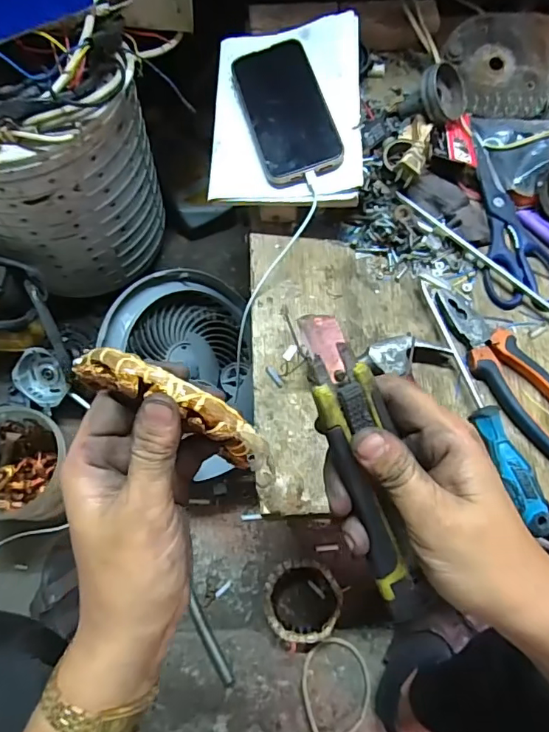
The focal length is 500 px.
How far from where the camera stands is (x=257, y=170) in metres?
0.505

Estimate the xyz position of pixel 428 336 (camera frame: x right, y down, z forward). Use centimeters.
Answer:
(15.1, -2.9, 48.9)

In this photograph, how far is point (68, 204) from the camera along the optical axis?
607mm

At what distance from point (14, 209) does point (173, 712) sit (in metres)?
0.676

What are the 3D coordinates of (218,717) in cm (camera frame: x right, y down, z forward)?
(-7.4, 46.8, 66.4)

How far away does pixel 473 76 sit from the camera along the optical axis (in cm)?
57.7

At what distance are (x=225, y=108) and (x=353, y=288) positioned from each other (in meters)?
0.234

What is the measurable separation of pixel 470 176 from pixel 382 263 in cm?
14.9

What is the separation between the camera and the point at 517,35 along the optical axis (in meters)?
0.578

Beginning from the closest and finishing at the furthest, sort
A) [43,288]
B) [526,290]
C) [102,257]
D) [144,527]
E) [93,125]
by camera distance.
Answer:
[144,527] → [526,290] → [93,125] → [43,288] → [102,257]

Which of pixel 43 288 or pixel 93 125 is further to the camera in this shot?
pixel 43 288

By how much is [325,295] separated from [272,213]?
10.4 centimetres

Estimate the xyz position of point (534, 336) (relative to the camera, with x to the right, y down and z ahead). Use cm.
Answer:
(25.5, -2.9, 48.9)

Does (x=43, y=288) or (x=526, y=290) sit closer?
(x=526, y=290)

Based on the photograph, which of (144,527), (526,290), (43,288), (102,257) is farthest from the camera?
(102,257)

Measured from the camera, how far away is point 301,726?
65.5cm

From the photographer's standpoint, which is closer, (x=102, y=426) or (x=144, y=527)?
(x=144, y=527)

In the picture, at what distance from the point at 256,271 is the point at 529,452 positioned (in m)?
0.311

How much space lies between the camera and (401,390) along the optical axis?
0.233m

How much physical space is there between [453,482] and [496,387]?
27.3 centimetres

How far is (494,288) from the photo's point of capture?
0.507m

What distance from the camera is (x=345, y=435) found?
22.6 cm

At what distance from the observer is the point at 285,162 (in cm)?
48.9
